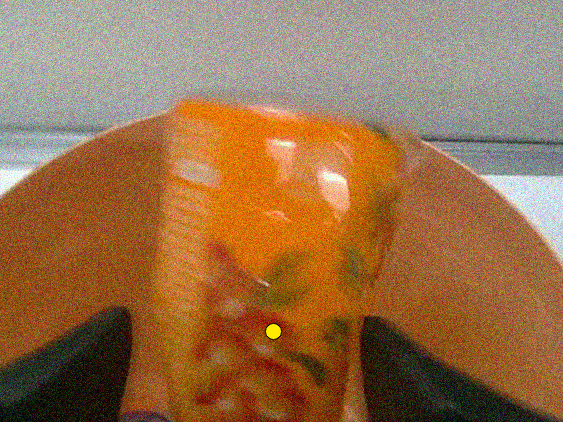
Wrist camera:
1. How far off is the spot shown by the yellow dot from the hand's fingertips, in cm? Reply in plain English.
Measured from the fingertips, the spot shown by the yellow dot is 1.9 cm away.
